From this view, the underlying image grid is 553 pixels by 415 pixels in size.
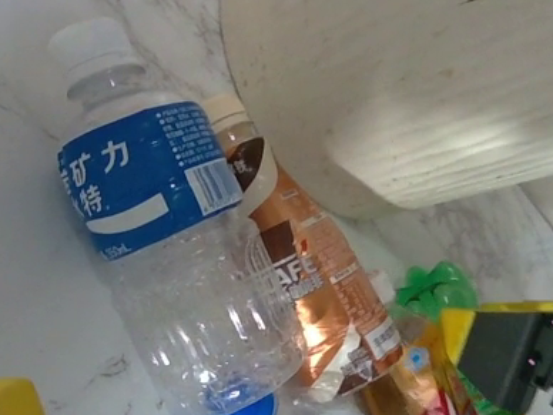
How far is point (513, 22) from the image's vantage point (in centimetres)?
24.1

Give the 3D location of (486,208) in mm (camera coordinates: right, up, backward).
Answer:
(239, -2, -619)

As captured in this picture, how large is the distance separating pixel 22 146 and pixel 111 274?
6.4cm

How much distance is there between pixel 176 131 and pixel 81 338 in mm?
92

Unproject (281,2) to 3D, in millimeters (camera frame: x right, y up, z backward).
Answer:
(3, 114, -316)

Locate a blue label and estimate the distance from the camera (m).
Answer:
(156, 226), 0.208 m

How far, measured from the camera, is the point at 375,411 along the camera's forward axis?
324 millimetres

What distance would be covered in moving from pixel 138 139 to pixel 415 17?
0.14m

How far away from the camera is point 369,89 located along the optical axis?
294mm

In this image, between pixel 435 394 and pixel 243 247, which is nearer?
pixel 243 247

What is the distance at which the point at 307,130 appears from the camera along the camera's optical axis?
0.33m

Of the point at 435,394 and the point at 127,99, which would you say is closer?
the point at 127,99

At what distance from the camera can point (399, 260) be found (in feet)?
1.44

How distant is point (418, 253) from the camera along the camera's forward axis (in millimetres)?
466

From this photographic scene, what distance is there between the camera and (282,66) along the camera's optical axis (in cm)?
31.9

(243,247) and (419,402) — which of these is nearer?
(243,247)

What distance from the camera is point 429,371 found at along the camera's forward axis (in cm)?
31.6

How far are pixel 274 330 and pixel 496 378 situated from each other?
0.15 meters
